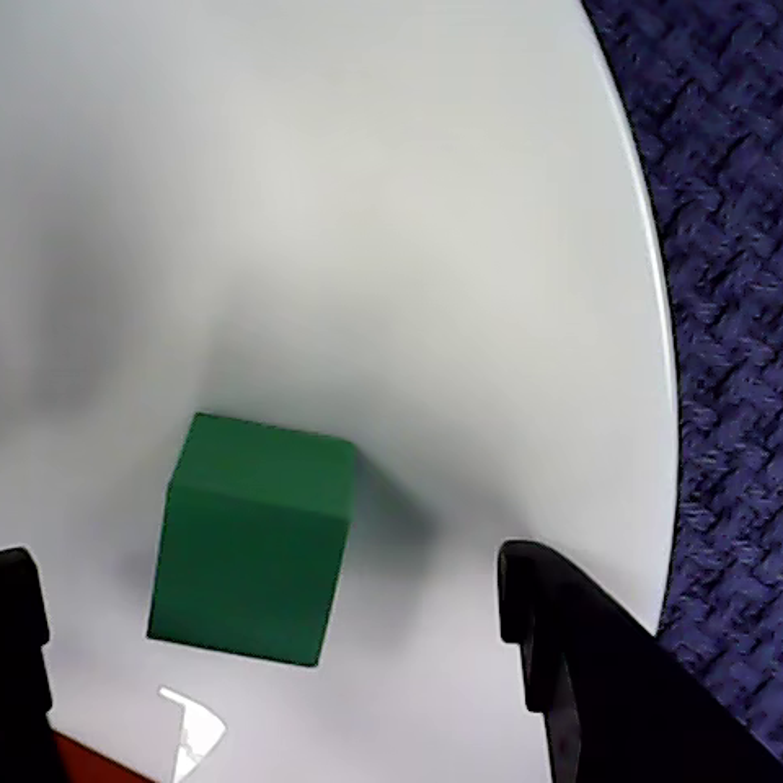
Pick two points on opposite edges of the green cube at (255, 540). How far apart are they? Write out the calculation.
Actual size ≈ 2.0 cm
Edge pixels: (163, 523), (341, 556)
Size in pixels = √((341 − 163)² + (556 − 523)²) = 181 px
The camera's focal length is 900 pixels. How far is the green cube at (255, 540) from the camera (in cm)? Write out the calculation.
Distance from the camera = focal length × actual size / size in pixels = 900 × 2.0 / 181 = 9.9 cm
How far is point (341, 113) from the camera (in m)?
0.099
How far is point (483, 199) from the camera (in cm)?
10.4
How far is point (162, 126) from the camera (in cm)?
9.8
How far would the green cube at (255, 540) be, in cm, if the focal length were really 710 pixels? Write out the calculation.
Distance from the camera = focal length × actual size / size in pixels = 710 × 2.0 / 181 = 7.8 cm
